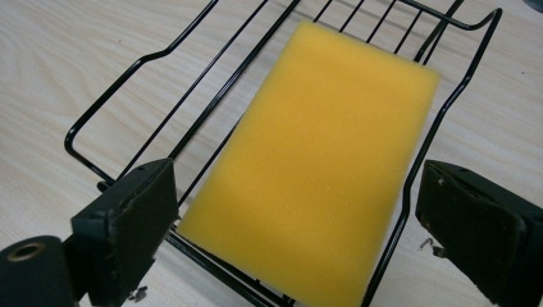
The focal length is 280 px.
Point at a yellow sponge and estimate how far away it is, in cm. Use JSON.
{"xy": [288, 212], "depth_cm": 10.3}
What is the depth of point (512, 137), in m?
0.183
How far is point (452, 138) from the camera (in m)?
0.184
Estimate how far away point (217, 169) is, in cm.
11.0
